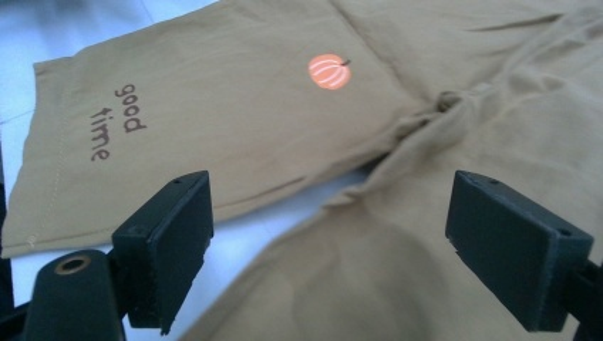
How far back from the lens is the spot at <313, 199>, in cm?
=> 15.2 cm
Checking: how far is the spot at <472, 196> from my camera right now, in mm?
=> 84 mm
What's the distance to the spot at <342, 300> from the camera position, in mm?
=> 128 mm
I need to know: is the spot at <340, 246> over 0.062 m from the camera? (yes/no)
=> yes
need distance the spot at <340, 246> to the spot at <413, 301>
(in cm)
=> 3.6 cm
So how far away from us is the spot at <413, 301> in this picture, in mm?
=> 124 mm
